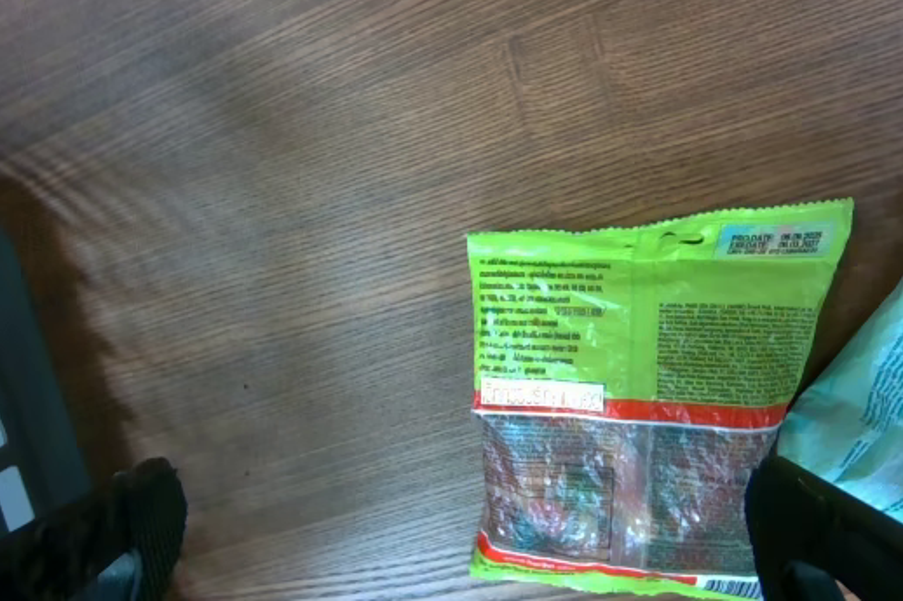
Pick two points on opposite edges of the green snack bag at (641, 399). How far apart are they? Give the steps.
Real size ≈ 12.3 cm
Opposite edges: (474, 401), (790, 398)
Size in pixels = √((790 − 474)² + (401 − 398)²) = 316 px
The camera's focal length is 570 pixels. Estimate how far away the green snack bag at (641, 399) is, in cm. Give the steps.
Depth = focal length × real size ÷ size in pixels = 570 × 12.3 ÷ 316 = 22.2 cm
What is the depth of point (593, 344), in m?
0.222
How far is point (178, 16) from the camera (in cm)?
25.6
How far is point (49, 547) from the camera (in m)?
0.067
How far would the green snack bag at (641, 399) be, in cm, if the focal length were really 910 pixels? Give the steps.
Depth = focal length × real size ÷ size in pixels = 910 × 12.3 ÷ 316 = 35.4 cm
